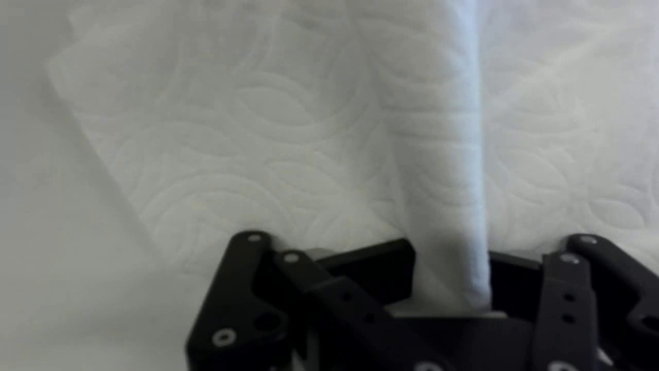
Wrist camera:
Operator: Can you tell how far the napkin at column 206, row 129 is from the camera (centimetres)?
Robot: The camera is 12.5 cm from the napkin at column 206, row 129.
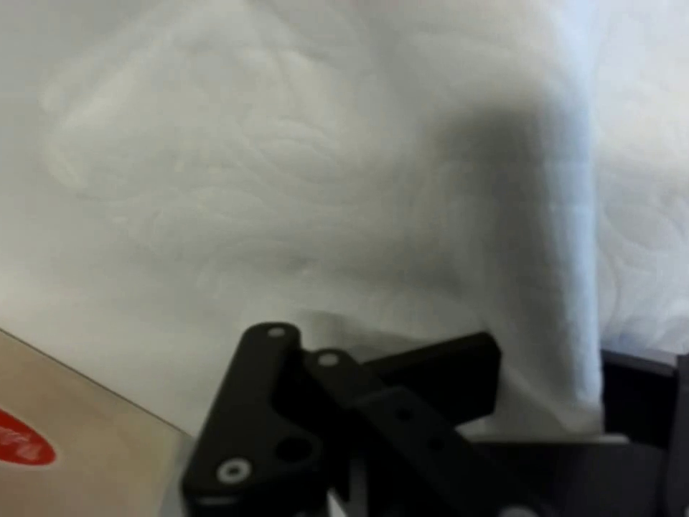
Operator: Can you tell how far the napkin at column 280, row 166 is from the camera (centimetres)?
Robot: The camera is 13.5 cm from the napkin at column 280, row 166.
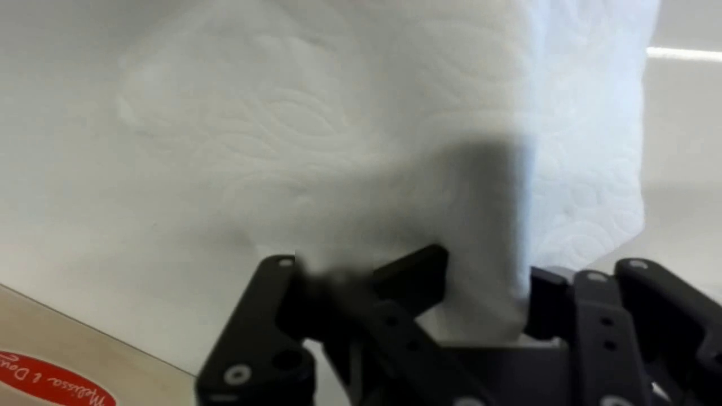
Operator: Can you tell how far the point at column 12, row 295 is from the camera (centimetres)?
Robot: The camera is 17.1 cm from the point at column 12, row 295.
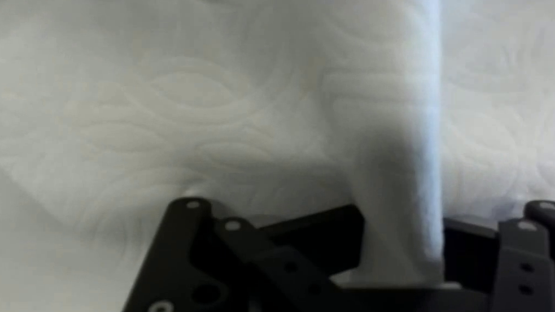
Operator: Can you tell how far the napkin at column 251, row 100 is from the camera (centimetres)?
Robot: The camera is 12.7 cm from the napkin at column 251, row 100.
